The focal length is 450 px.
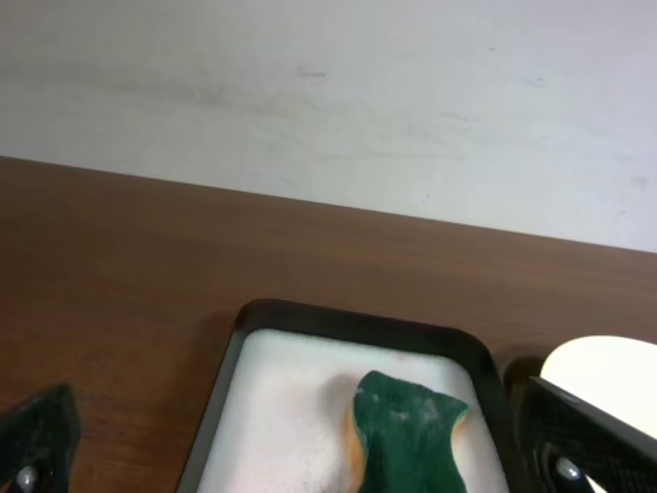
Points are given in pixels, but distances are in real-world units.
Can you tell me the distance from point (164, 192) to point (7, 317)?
266 millimetres

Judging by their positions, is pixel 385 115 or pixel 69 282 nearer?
pixel 69 282

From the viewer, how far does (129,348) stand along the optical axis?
0.322m

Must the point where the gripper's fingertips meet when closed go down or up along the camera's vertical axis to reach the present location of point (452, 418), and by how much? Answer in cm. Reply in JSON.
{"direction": "down", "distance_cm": 7.0}

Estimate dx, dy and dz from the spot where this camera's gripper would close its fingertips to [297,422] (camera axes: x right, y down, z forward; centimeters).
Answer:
(-1.3, 7.8, 18.6)

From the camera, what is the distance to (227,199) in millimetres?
570

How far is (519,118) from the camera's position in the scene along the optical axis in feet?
1.747

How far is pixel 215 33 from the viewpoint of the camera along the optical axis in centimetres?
51.1

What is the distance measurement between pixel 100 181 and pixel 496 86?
1.642ft

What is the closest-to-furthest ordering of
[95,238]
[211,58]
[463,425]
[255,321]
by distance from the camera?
[463,425], [255,321], [95,238], [211,58]

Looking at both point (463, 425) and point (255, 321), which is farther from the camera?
point (255, 321)

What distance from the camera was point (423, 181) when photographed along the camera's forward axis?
1.893ft

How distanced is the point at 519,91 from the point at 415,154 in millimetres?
133

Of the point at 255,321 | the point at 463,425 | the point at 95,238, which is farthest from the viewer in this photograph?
the point at 95,238

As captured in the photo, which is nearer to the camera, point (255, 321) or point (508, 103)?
point (255, 321)

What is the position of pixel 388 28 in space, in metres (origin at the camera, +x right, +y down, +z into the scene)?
(0.065, -0.242, 0.496)

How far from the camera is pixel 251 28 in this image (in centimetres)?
50.7

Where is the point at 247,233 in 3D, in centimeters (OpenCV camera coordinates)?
(-9.2, -1.5, 49.7)

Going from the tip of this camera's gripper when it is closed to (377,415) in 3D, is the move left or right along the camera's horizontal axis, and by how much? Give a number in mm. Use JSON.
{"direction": "right", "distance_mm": 35}

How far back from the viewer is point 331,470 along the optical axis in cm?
25.5

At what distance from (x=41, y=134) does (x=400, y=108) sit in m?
0.479

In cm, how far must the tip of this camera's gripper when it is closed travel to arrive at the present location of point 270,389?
21.8

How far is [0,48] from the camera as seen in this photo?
533mm

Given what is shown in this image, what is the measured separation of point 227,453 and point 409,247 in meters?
0.330

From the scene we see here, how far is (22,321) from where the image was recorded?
0.328 m

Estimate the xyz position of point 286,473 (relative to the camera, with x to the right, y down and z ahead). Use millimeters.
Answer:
(-24, 129, 250)

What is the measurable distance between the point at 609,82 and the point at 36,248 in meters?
0.630
